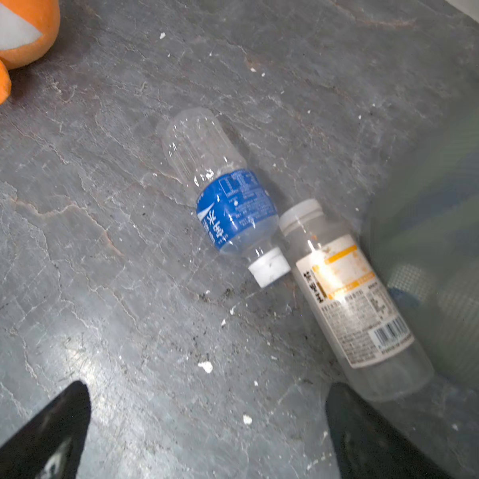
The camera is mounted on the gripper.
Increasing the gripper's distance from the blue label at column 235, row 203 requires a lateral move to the left.
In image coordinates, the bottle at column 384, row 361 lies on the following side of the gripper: right.
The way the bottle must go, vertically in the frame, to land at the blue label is up.
